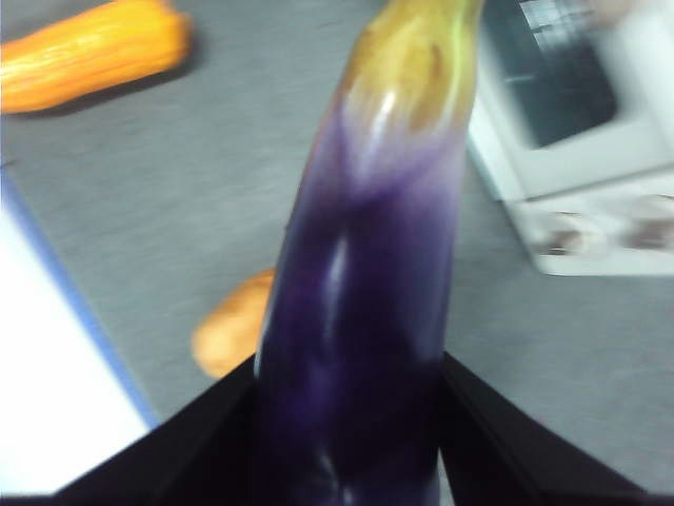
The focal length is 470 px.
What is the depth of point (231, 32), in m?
0.354
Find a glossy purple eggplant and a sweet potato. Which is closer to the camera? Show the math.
Glossy purple eggplant: at (358, 296), depth ~ 8.0 cm
Sweet potato: at (234, 328), depth ~ 29.9 cm
Depths: 8.0 < 29.9
Answer: glossy purple eggplant
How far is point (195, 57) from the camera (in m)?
0.347
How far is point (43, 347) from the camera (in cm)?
31.4
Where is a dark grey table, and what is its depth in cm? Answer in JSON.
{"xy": [191, 179], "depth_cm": 34.3}
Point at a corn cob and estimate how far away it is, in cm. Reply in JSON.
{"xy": [96, 54], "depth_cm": 29.7}
